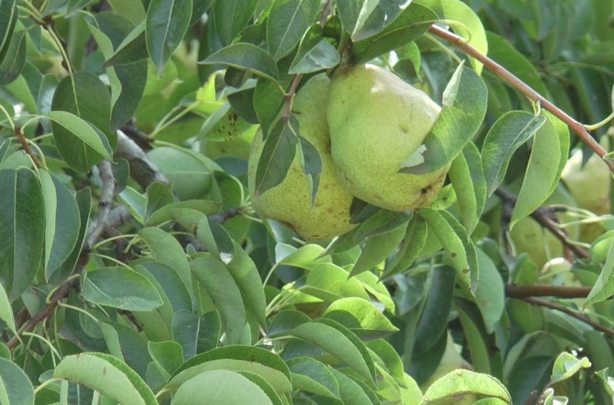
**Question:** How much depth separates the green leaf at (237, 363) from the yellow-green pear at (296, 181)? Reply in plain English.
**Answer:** The offset in depth of the yellow-green pear at (296, 181) relative to the green leaf at (237, 363) is 10.8 cm.

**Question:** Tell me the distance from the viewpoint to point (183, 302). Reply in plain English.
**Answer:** The depth of point (183, 302) is 76.1 cm.

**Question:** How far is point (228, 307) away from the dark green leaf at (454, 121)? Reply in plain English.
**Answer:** As the crow flies, point (228, 307) to the dark green leaf at (454, 121) is 17.1 cm.

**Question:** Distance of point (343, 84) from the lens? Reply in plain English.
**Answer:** The distance from the camera to point (343, 84) is 77.5 cm.

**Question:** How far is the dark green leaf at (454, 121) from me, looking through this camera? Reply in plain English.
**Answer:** From the lens, the dark green leaf at (454, 121) is about 71.9 cm away.

